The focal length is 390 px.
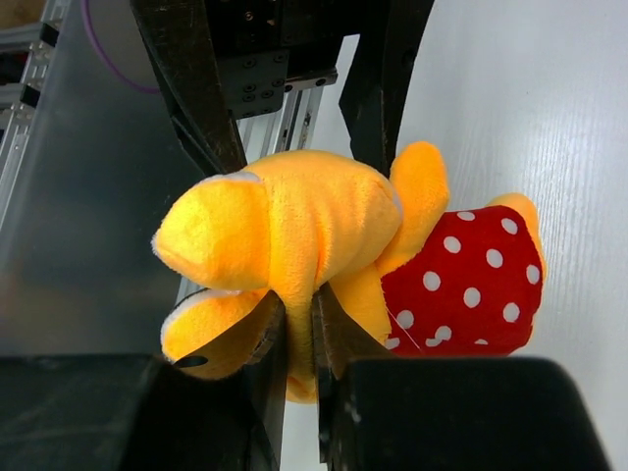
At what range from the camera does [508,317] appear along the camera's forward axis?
171mm

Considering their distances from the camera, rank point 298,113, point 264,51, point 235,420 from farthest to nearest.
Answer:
1. point 298,113
2. point 264,51
3. point 235,420

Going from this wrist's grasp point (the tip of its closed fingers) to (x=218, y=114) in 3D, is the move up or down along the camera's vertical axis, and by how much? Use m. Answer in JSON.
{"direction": "up", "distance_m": 0.068}

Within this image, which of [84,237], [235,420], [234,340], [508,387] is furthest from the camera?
[84,237]

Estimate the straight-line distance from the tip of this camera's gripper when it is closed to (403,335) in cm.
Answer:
4.6

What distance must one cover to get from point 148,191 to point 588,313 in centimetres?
49.5

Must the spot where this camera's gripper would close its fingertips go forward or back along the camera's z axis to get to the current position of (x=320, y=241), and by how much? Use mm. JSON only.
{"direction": "back", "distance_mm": 27}

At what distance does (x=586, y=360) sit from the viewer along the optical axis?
28.5 cm

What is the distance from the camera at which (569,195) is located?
12.17 inches

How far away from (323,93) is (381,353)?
1.287ft

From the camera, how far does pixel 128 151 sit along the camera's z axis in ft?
1.770

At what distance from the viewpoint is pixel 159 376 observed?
0.128 ft

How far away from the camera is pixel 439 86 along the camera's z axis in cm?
37.1

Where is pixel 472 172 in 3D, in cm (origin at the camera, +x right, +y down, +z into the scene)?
(13.9, -5.9, 34.5)

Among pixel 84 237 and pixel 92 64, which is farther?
pixel 92 64

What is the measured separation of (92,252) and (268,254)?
51.1cm

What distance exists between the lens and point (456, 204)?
0.346 meters

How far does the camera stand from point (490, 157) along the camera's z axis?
1.116ft

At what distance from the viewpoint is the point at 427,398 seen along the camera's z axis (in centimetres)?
3.2

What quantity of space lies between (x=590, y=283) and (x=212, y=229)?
303 mm

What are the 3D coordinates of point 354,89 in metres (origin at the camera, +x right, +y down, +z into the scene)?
(0.020, -0.076, 0.197)

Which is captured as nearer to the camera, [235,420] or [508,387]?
[508,387]

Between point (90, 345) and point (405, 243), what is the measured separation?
507 mm

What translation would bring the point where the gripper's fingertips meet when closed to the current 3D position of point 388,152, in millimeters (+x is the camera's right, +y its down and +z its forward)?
(40, -61, 39)

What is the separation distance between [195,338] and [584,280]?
11.66 inches

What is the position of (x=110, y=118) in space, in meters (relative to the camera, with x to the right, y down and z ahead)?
(-0.305, -0.178, 0.570)

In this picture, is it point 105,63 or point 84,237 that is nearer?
point 84,237
